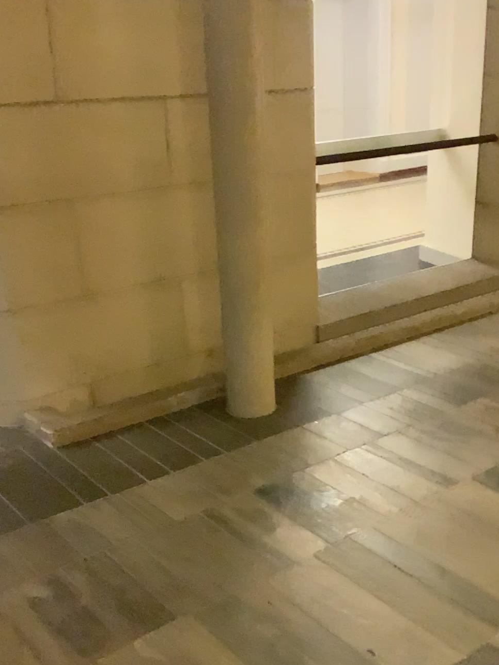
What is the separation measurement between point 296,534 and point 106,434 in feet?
3.74

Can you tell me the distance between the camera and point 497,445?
3.19m

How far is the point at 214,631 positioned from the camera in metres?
2.20

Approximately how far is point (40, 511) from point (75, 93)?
1.67m

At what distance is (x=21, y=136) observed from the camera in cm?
329

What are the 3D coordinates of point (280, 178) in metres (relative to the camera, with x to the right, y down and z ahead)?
(0.16, -0.76, 4.10)

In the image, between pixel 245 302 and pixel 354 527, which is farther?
pixel 245 302

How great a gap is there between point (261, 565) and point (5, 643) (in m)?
0.76

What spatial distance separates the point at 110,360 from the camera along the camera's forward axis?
378 cm

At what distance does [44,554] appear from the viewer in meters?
2.59

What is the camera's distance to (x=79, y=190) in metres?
3.50

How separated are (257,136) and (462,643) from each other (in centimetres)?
241

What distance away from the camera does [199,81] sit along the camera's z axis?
3736mm

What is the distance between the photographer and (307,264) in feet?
14.6

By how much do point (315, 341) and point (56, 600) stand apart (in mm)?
2271

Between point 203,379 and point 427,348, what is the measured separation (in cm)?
123

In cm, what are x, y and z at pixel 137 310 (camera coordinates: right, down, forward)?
(-51, -10, 380)

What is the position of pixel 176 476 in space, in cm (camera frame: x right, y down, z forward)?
(-27, 54, 306)

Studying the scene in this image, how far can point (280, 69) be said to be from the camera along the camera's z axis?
397cm
